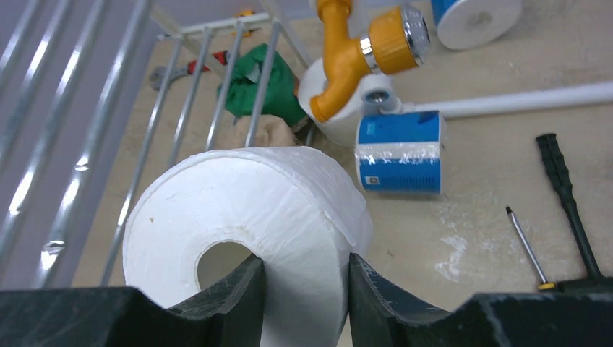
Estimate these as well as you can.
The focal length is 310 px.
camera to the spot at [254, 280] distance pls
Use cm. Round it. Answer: Roughly 10 cm.
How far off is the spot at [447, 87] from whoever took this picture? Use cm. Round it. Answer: About 49 cm from the camera.
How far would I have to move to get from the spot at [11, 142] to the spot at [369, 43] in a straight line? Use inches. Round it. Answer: Best guess: 12 in.
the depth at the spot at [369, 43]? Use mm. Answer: Looks like 195 mm.
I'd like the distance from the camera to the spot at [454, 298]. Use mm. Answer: I'd estimate 405 mm.
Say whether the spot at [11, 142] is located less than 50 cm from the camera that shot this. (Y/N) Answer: Y
